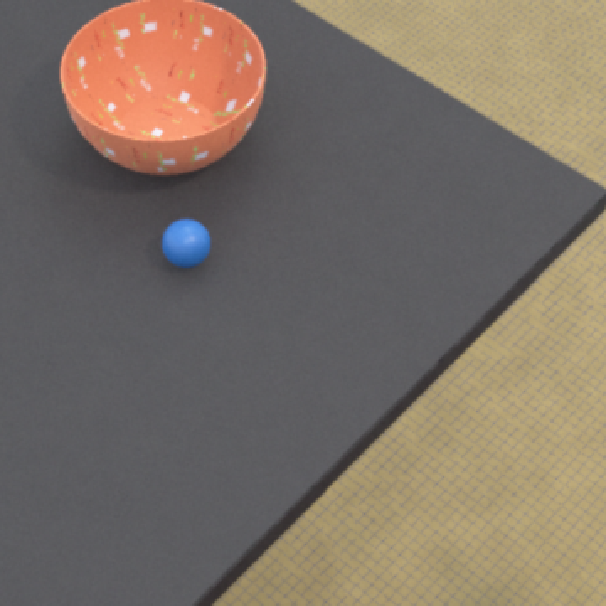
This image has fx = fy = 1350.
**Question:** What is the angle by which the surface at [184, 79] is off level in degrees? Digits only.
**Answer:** 45

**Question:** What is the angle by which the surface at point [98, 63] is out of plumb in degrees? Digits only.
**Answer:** 22

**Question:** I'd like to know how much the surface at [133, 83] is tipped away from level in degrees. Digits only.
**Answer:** 47

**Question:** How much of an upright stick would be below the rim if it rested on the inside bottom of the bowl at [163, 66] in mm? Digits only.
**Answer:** 84

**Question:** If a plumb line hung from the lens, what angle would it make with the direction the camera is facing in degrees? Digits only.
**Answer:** 37

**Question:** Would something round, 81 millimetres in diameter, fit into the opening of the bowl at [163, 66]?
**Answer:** yes

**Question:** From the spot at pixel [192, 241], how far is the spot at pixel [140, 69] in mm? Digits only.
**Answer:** 225

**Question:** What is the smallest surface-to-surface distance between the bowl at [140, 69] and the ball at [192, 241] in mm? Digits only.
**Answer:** 48

